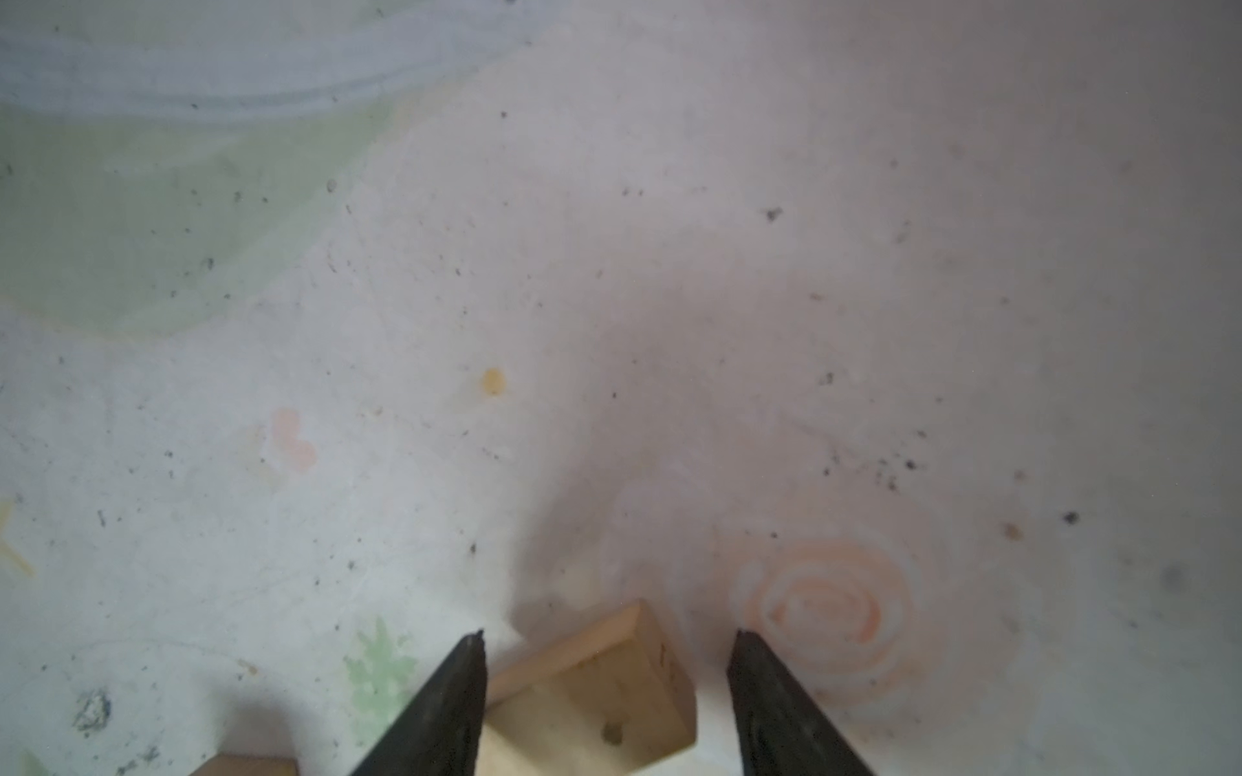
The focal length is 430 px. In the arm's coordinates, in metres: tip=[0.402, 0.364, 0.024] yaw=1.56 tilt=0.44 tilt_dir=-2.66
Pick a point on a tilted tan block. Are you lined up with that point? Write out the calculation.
Tilted tan block: at (605, 699)
Where the gripper would land: (604, 659)
Offset right in the image ≈ 0.002 m
Offset up in the image ≈ -0.004 m
Image right, in the arm's axes = (cos(yaw), sin(yaw)) = (cos(1.56), sin(1.56)) = (0.011, 1.000)
Image up, in the arm's axes = (-sin(yaw), cos(yaw)) = (-1.000, 0.011)
Move = offset right · image right + offset up · image up = 0.002 · (0.011, 1.000) + (-0.004) · (-1.000, 0.011) = (0.004, 0.002) m
Goal = tip + move = (0.402, 0.364) + (0.004, 0.002) = (0.406, 0.366) m
Length of the move = √(0.004² + 0.002²) = 0.004 m
Lined up (within 0.02 m)? 0.004 < 0.02, so yes
